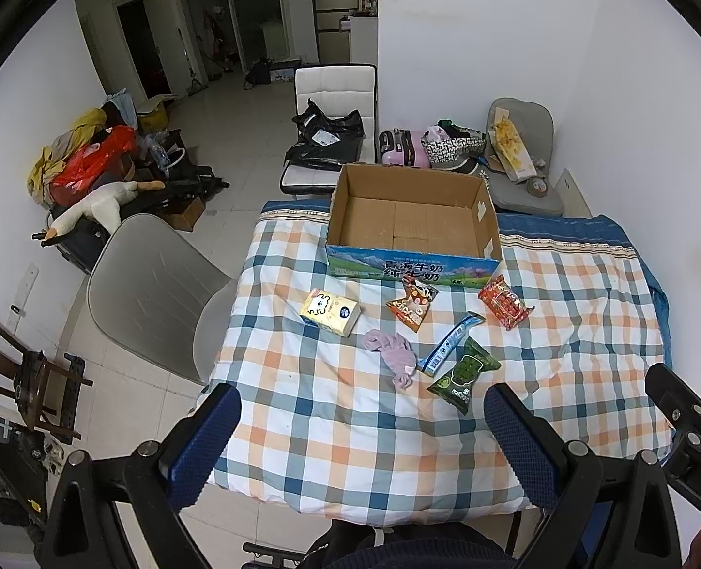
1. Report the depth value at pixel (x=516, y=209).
From the viewpoint of this photo, pixel (x=516, y=209) is 117 cm away.
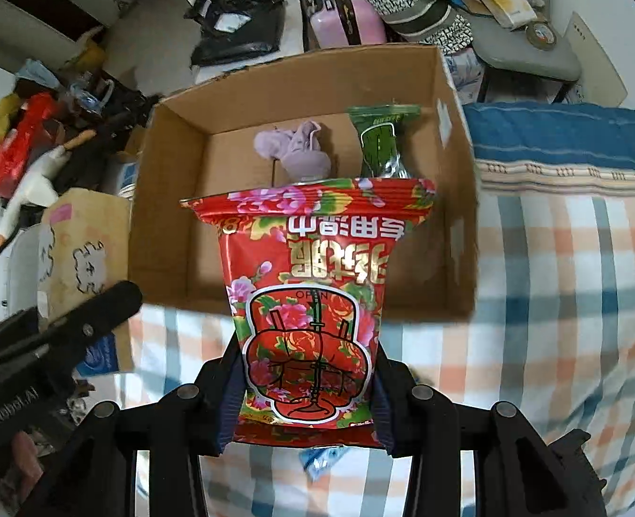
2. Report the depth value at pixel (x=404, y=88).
From the viewpoint of this photo, pixel (x=404, y=88) is 28 cm away.
